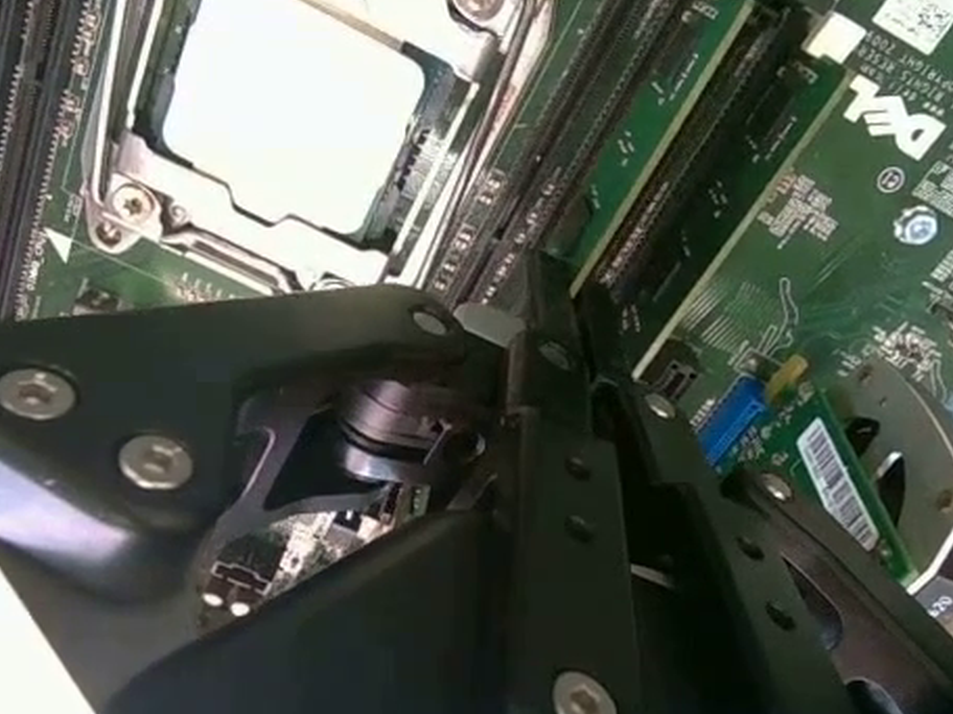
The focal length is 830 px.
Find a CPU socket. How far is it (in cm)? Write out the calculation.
Position in the image: (337, 51)
Opposite edges: (131, 39), (509, 123)
Apparent size = √((509 - 131)² + (123 - 39)²) = 387 px
Actual size ≈ 7.3 cm
Depth = focal length · actual size / apparent size = 830 · 7.3 / 387 = 15.7 cm
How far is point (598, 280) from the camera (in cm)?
17.2
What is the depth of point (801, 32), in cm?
13.9
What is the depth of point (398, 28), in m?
0.150
